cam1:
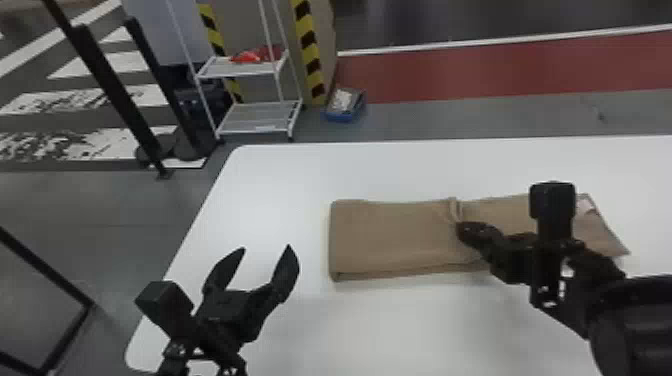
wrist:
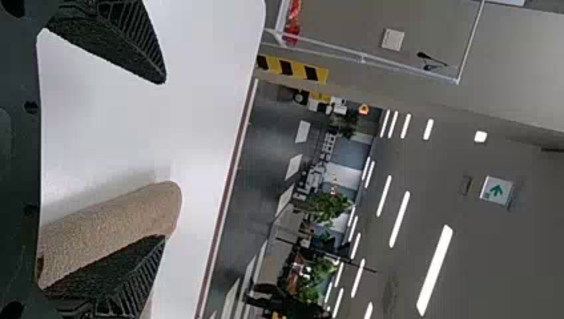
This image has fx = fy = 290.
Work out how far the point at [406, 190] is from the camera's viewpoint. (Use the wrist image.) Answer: 6.26 m
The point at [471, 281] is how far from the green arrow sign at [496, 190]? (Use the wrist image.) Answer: 1.01 m
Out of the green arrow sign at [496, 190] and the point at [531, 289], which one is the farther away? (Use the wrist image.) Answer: The green arrow sign at [496, 190]
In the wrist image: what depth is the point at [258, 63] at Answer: 2.13 m
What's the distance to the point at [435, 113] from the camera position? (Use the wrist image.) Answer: 2.20 m
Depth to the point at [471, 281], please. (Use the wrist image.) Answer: 2.95 m
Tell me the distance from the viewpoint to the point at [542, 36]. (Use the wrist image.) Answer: 1.73 m
